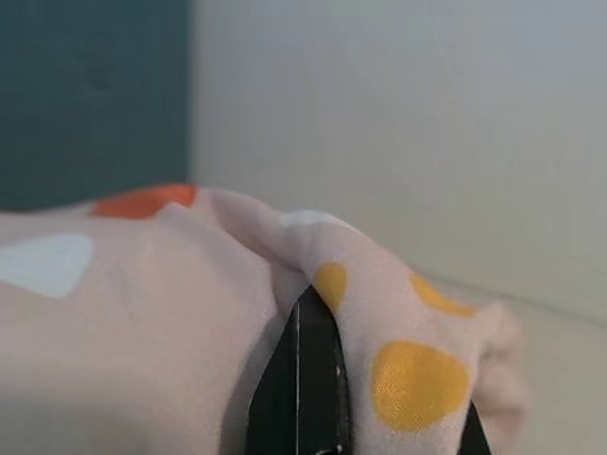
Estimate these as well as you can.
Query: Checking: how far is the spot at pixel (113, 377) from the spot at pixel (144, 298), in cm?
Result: 2.1 cm
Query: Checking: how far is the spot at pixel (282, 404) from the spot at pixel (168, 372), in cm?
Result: 2.5 cm
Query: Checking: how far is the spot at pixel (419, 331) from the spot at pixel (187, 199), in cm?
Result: 8.6 cm
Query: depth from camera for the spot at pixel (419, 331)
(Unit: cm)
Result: 7.7 cm
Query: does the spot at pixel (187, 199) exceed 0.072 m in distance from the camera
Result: yes
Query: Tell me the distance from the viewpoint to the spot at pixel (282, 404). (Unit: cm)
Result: 6.9 cm
